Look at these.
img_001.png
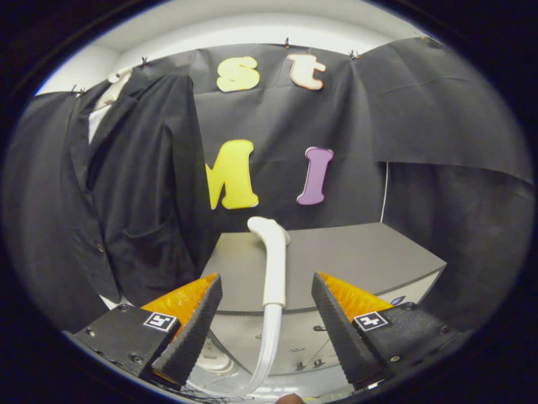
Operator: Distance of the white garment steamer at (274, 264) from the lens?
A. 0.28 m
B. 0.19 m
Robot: A. 0.28 m
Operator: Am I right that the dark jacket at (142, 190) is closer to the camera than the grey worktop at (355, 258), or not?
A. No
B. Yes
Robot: B. Yes
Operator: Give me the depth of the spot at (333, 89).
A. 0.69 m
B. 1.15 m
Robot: A. 0.69 m
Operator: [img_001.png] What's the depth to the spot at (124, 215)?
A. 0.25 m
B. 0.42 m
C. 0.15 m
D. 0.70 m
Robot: A. 0.25 m
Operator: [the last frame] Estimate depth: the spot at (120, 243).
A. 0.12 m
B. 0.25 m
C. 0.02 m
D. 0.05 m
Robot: B. 0.25 m
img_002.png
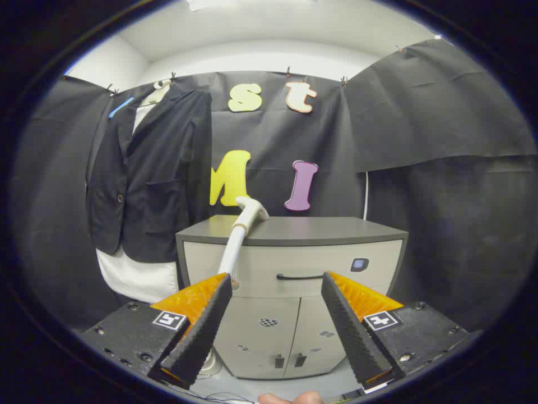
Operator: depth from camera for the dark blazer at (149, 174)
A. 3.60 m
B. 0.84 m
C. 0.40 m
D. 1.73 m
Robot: C. 0.40 m
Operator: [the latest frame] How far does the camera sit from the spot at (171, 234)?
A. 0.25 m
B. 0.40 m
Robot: B. 0.40 m
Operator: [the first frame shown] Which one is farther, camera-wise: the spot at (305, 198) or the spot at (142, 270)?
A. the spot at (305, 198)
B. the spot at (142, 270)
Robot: A. the spot at (305, 198)
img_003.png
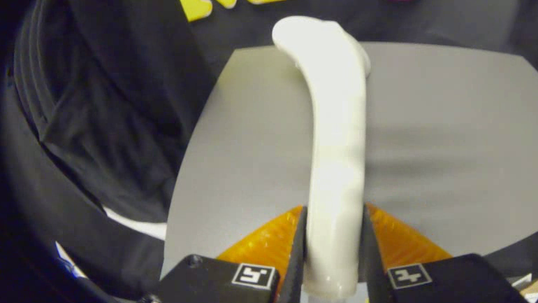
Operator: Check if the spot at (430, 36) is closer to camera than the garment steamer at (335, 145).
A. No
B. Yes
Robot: A. No
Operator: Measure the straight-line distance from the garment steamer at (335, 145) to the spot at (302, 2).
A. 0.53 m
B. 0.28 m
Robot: A. 0.53 m
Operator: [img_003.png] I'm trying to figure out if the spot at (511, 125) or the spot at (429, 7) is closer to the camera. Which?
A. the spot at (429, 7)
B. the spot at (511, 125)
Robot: B. the spot at (511, 125)
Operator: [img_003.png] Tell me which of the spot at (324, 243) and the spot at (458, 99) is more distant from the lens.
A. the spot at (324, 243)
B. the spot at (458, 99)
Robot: B. the spot at (458, 99)
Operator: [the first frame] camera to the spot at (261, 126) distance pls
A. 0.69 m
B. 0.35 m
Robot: A. 0.69 m
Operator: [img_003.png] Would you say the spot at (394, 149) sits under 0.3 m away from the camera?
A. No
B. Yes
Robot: B. Yes
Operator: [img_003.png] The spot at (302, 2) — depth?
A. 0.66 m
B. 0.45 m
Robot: B. 0.45 m
